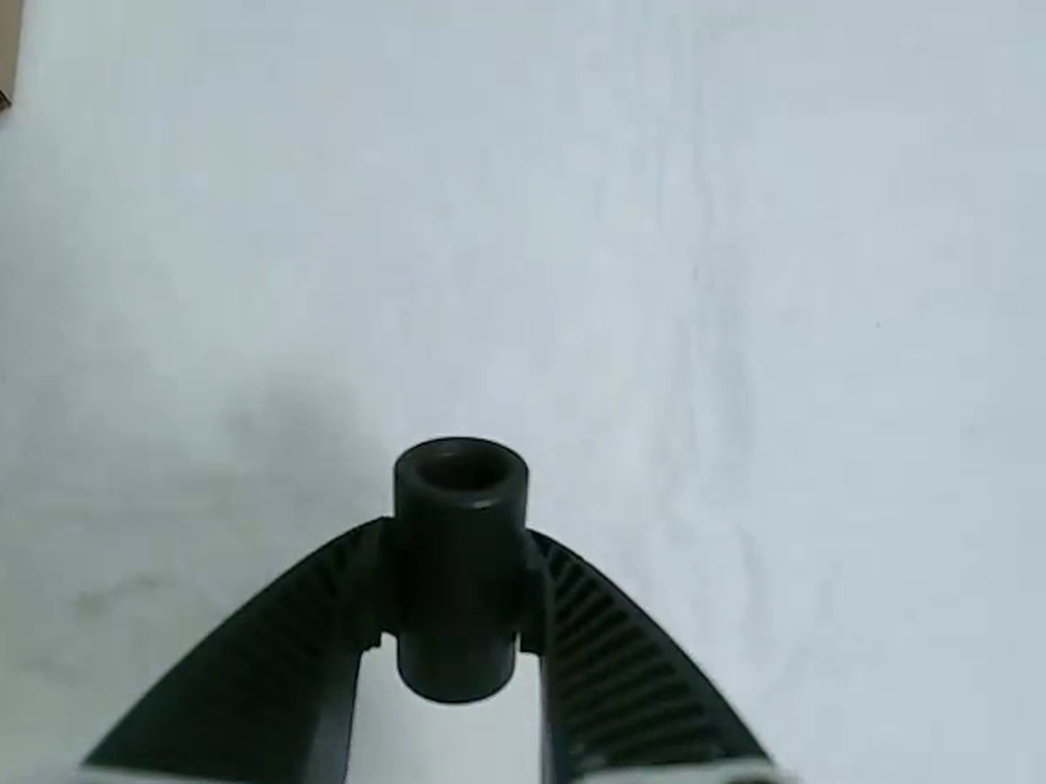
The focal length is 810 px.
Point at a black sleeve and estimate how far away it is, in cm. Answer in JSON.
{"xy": [457, 559], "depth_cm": 11.8}
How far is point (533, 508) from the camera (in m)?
0.174
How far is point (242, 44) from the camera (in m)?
0.190
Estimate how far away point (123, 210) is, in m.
0.180
